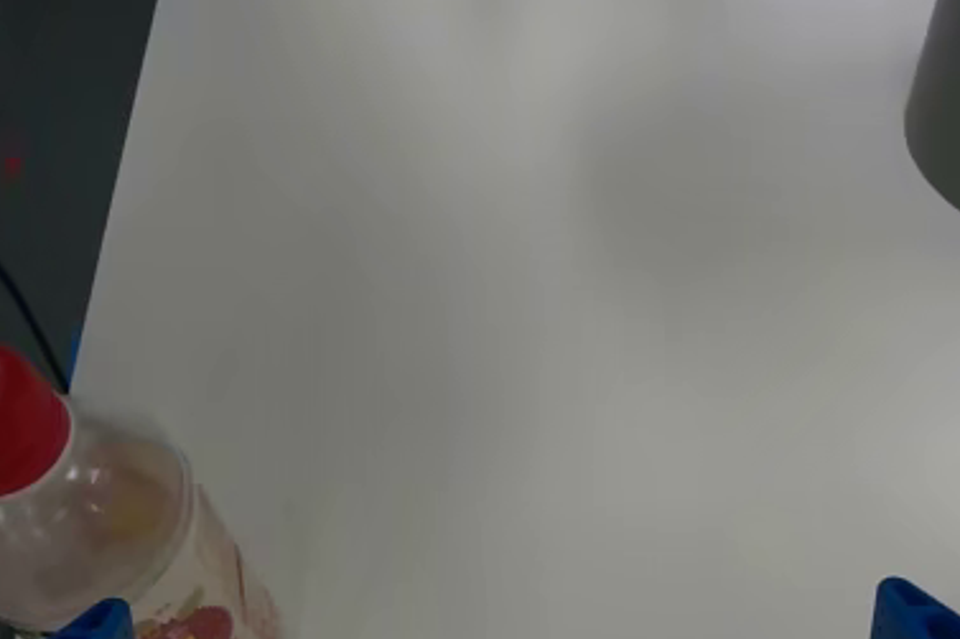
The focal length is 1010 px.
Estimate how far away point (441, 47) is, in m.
0.62
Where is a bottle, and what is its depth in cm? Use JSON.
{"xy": [36, 510], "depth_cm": 25.0}
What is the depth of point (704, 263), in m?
0.52
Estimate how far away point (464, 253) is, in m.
0.52
